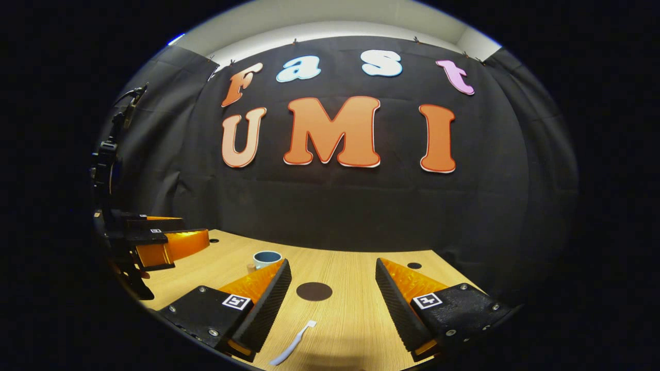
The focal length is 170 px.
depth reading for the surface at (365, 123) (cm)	52.2
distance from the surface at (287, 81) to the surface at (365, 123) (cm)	43.5
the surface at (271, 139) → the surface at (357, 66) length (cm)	51.0
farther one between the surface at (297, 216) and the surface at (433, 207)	surface at (297, 216)
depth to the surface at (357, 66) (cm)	50.2
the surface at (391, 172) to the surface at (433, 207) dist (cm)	22.5
